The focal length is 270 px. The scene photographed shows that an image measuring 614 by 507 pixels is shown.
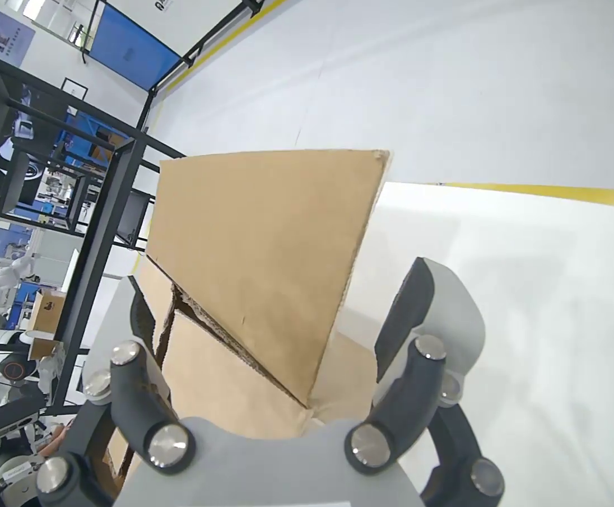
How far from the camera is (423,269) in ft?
0.317

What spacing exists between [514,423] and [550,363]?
0.048 m

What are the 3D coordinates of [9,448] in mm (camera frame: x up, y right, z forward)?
(-269, -405, 310)

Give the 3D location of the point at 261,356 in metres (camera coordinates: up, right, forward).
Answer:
(-0.054, -0.023, 0.139)

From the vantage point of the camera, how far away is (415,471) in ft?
0.721

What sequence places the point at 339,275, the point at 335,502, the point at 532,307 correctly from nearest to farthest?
the point at 335,502 < the point at 339,275 < the point at 532,307

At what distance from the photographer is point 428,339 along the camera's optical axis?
0.077m

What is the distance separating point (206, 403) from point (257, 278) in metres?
0.093

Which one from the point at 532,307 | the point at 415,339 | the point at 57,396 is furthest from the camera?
the point at 57,396

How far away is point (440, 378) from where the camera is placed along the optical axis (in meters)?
0.072

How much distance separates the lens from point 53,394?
0.624 m

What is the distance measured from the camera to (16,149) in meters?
1.026

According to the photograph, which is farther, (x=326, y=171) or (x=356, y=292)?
(x=356, y=292)

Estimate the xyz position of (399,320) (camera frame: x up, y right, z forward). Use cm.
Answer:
(-2.2, 3.0, 9.1)

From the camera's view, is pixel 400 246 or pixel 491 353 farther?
pixel 400 246

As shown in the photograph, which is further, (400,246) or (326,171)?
(400,246)

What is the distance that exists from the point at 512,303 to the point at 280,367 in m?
0.182

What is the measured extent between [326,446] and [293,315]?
69mm

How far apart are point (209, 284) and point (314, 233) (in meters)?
0.098

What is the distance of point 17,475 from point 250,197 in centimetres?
49.9

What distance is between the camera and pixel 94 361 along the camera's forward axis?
3.02 inches

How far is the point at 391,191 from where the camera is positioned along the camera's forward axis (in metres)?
0.291

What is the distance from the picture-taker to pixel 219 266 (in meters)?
0.179
